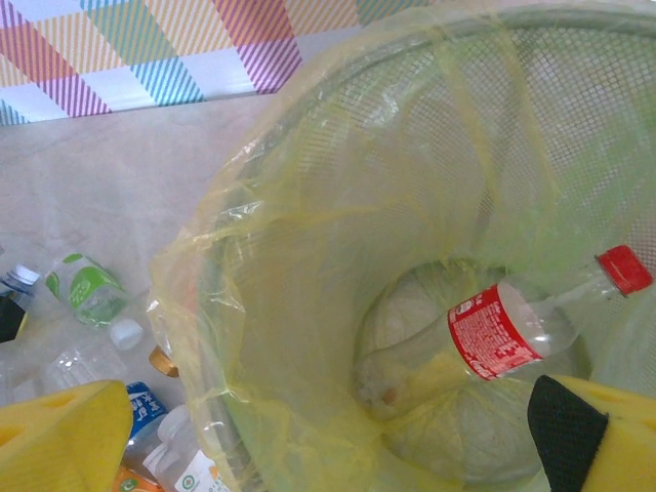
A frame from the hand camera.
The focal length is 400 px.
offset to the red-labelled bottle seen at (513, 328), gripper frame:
Right by 130 millimetres / down by 102 millimetres / forward by 159 millimetres.
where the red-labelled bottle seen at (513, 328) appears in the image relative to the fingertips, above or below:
Above.
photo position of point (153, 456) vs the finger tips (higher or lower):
Lower.
